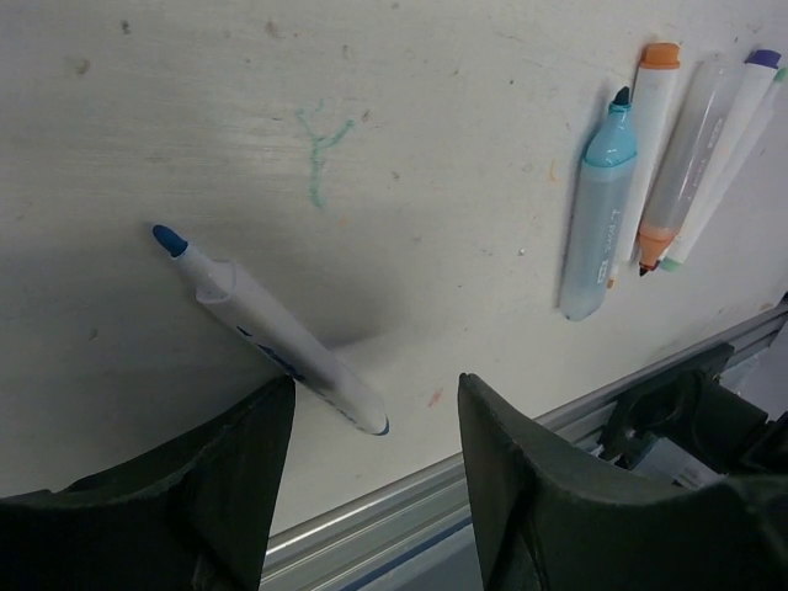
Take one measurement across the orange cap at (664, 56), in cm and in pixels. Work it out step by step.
Physical span ≈ 1.1 cm
Edge pixels: (643, 56), (677, 56)
Span in pixels = 677 - 643 = 34 px
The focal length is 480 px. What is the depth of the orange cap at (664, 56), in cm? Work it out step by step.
Distance from the camera = focal length × physical span / span in pixels = 480 × 1.1 / 34 = 15.5 cm
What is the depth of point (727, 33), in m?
0.200
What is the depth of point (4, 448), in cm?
10.9
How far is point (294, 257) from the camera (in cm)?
13.0
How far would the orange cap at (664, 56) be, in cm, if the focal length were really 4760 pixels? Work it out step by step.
Distance from the camera = focal length × physical span / span in pixels = 4760 × 1.1 / 34 = 154.0 cm
